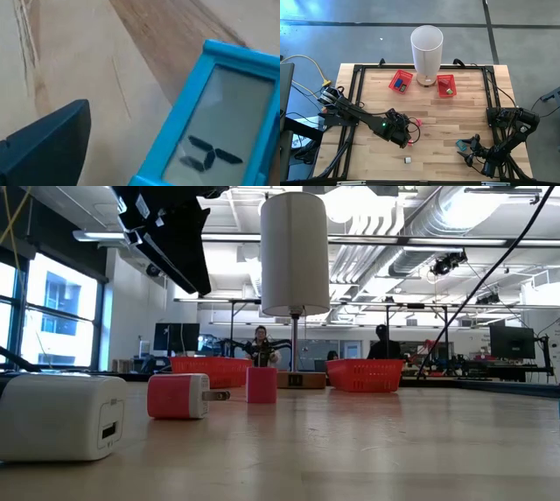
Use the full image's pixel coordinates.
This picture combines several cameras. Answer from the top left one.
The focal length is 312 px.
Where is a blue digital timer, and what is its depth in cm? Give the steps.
Position in the image: (223, 135)
Edge pixels: (163, 124), (273, 154)
Size in the image = √((273 - 163)² + (154 - 124)²) = 114 px
Physical size ≈ 3.3 cm
Distance = focal length · physical size / size in the image = 312 · 3.3 / 114 = 9.0 cm
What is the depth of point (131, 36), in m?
0.137
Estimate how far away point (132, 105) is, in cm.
11.5
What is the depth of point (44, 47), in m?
0.139
